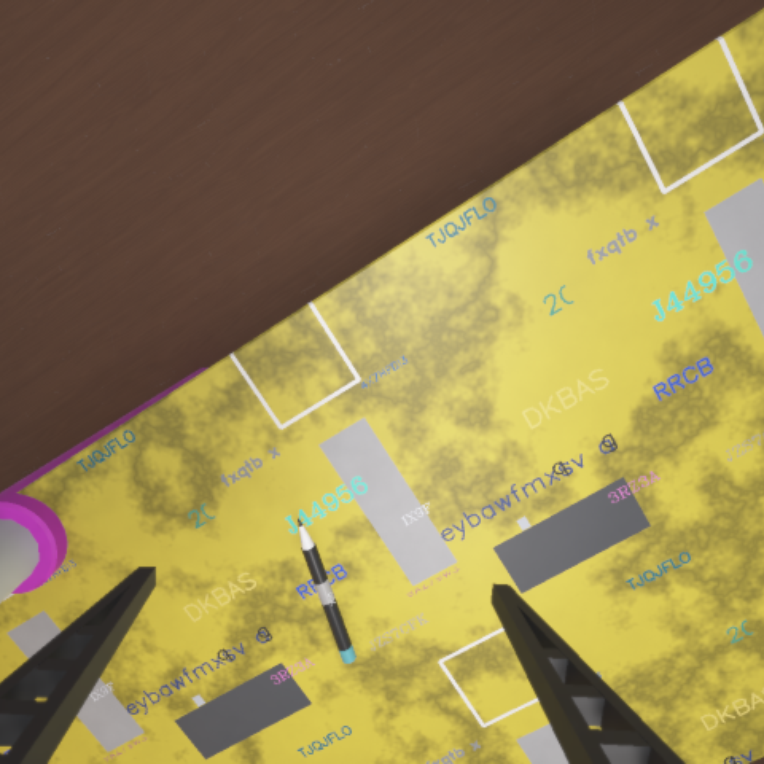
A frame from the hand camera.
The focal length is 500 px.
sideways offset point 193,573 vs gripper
13.0 centimeters to the left
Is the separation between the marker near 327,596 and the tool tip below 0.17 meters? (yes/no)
no
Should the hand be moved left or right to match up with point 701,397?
right
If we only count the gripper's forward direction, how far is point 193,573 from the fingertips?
about 31.8 centimeters
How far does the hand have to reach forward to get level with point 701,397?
about 30.7 centimeters
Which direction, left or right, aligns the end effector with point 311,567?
left
